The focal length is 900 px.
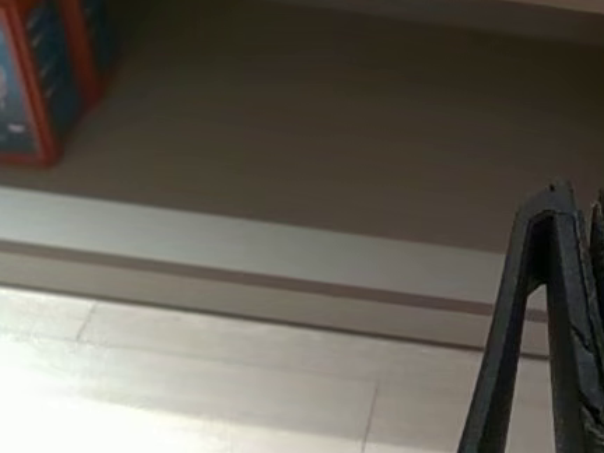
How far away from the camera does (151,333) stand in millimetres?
975

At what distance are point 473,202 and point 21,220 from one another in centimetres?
46.0

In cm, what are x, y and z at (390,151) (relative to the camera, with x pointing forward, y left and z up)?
(104.2, -10.4, 8.6)

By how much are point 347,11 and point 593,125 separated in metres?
0.38

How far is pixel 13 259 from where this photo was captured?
995 millimetres

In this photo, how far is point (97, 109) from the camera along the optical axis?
1120 millimetres

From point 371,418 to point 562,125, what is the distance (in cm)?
43.5

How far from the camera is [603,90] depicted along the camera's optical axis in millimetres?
1104

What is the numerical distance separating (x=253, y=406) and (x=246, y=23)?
549mm

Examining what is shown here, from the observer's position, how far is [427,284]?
0.90 meters

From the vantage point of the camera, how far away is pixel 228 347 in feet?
3.13

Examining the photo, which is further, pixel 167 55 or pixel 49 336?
pixel 167 55

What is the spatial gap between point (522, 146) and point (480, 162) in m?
0.06

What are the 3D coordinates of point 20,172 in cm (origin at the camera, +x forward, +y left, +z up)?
(104.8, 28.6, 5.6)

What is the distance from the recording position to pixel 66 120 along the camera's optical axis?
106.3 centimetres

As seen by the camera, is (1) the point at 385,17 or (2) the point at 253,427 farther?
(1) the point at 385,17

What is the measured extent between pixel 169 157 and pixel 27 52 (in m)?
0.18

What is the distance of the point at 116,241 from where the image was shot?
3.183 ft

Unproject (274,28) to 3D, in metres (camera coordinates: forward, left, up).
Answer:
(1.220, 0.029, 0.257)

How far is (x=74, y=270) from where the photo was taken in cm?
98.4

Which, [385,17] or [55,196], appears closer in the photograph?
[55,196]
